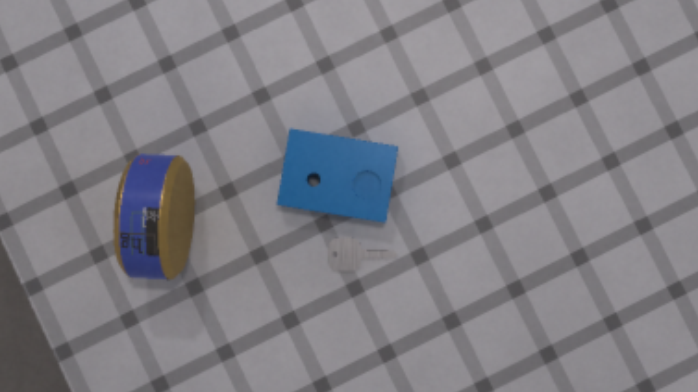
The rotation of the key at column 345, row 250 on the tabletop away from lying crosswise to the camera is 1 deg.
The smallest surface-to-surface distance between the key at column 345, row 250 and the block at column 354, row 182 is 16 mm.
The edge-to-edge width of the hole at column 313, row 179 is 10 mm.
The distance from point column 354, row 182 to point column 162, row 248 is 144 mm.
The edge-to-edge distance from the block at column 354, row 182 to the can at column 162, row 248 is 62 mm.
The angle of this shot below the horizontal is 88 deg.
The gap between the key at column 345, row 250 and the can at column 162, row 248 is 99 mm.
